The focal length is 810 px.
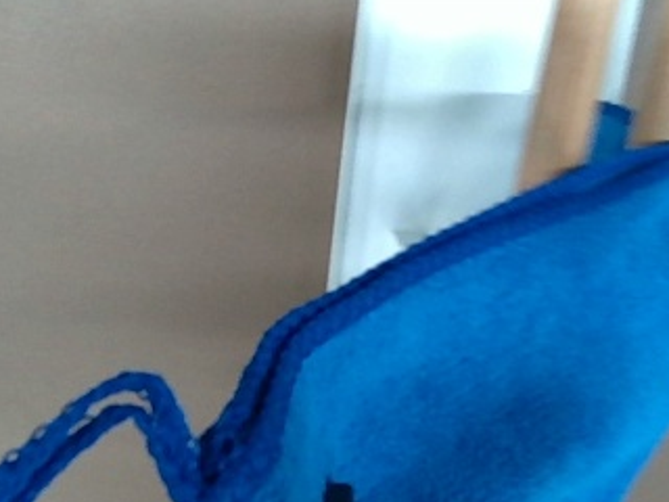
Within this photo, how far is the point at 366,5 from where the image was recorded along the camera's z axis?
299 mm

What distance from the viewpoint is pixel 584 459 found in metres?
0.176

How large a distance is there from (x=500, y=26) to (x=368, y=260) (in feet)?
0.339

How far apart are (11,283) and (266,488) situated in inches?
9.31

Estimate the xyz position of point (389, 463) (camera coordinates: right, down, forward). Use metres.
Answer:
(0.011, 0.041, 0.154)

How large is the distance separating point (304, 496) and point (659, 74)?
158 mm

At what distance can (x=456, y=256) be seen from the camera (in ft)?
0.531

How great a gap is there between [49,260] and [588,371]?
0.219 m

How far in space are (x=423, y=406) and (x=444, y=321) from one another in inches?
0.67

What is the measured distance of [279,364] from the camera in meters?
0.133

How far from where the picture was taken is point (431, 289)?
0.157m

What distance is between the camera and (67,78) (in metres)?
0.300

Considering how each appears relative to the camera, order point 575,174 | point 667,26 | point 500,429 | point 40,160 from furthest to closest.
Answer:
point 40,160, point 667,26, point 575,174, point 500,429

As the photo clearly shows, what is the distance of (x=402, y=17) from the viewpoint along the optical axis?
0.985 feet

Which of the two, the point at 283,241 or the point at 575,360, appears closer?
the point at 575,360

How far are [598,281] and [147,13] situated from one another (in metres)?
0.195

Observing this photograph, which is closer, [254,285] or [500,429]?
[500,429]

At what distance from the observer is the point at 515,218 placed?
17.3cm

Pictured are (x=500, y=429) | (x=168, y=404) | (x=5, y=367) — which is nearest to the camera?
(x=168, y=404)

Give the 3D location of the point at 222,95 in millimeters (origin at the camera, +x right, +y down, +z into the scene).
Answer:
(-42, -59, 307)

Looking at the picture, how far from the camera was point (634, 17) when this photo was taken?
31.1 cm

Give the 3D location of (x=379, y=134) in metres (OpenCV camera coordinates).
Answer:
(0.018, -0.045, 0.313)

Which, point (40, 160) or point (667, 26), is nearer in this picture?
point (667, 26)
